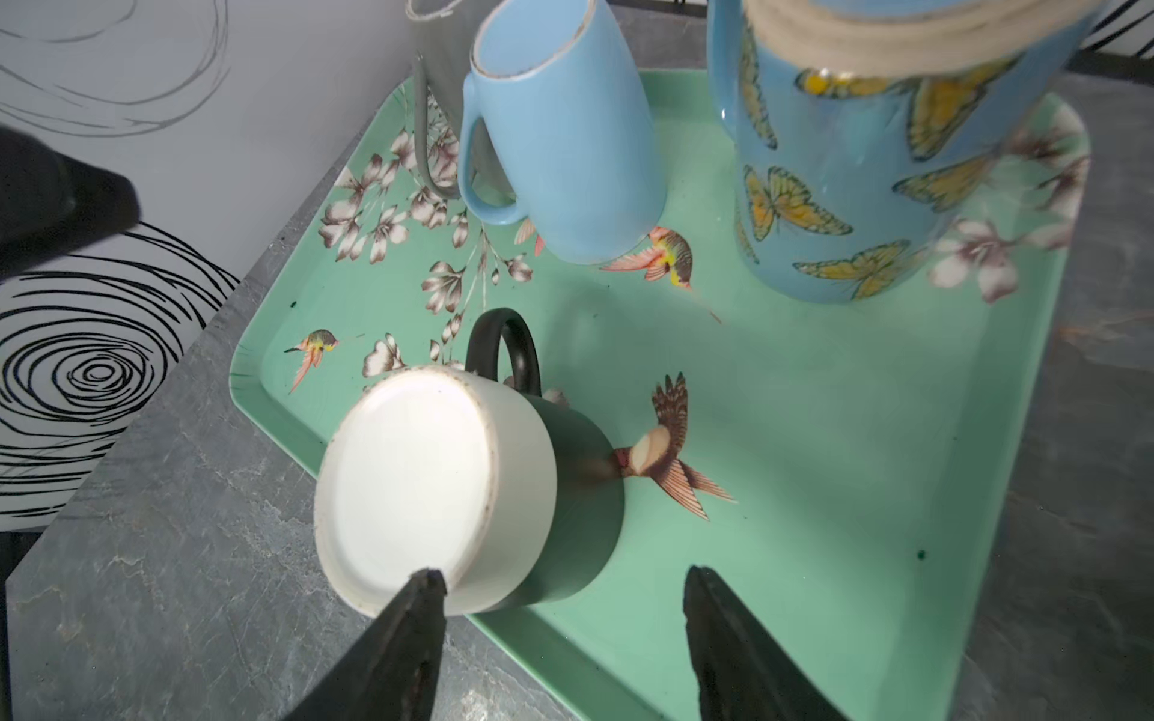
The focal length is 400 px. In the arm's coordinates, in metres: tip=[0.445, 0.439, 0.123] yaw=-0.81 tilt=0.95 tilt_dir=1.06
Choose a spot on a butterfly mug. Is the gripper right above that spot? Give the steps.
Butterfly mug: pixel (863, 154)
Going straight down, the gripper lands at: (644, 570)
Gap right in the image: about 0.090 m
Gap up in the image: about 0.105 m
Image right, in the arm's axes = (cos(yaw), sin(yaw)) = (cos(-0.81), sin(-0.81)) = (0.689, -0.724)
Image up, in the arm's axes = (-sin(yaw), cos(yaw)) = (0.724, 0.689)
Move = gap right * image right + gap up * image up = 0.090 * (0.689, -0.724) + 0.105 * (0.724, 0.689) = (0.138, 0.007) m
New position = tip + move = (0.445, 0.439) + (0.138, 0.007) = (0.583, 0.446) m
Length of the move = sqrt(0.138^2 + 0.007^2) = 0.138 m
Lined up (within 0.02 m)? 0.138 >= 0.02, so no
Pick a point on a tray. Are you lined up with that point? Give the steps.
Tray: pixel (859, 407)
Going straight down, the gripper lands at: (644, 570)
Gap right in the image: about 0.096 m
Gap up in the image: about 0.059 m
Image right, in the arm's axes = (cos(yaw), sin(yaw)) = (cos(-0.81), sin(-0.81)) = (0.689, -0.724)
Image up, in the arm's axes = (-sin(yaw), cos(yaw)) = (0.724, 0.689)
Move = gap right * image right + gap up * image up = 0.096 * (0.689, -0.724) + 0.059 * (0.724, 0.689) = (0.109, -0.029) m
New position = tip + move = (0.445, 0.439) + (0.109, -0.029) = (0.554, 0.410) m
Length of the move = sqrt(0.109^2 + (-0.029)^2) = 0.113 m
Lined up (within 0.02 m)? 0.113 >= 0.02, so no
